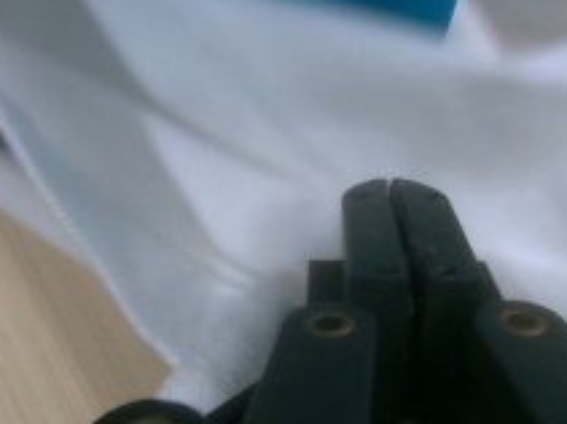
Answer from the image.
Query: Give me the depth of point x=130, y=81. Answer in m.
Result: 0.137
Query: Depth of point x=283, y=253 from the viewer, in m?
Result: 0.120
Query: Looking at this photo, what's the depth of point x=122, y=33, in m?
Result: 0.137
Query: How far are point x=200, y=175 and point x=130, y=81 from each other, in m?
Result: 0.029
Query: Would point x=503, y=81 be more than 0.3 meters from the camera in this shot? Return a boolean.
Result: False
